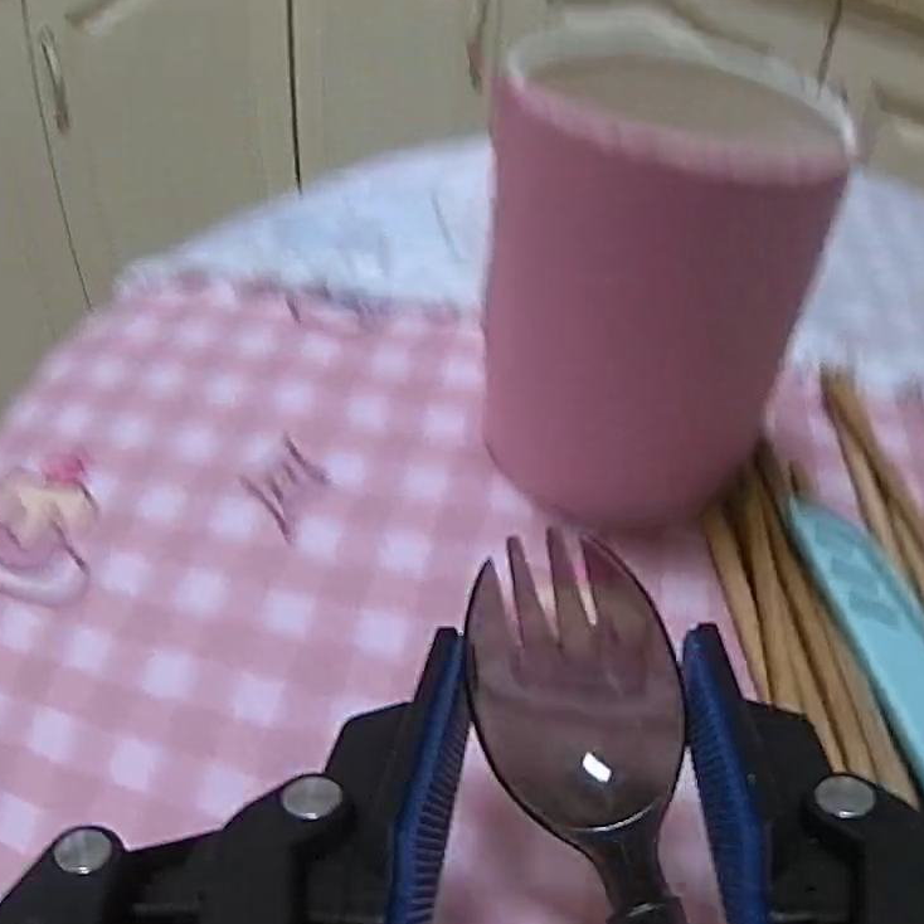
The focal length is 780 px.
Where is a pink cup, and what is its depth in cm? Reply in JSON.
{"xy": [666, 173], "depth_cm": 13.6}
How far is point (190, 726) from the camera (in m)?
0.153
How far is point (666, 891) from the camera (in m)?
0.105
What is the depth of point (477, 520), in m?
0.207
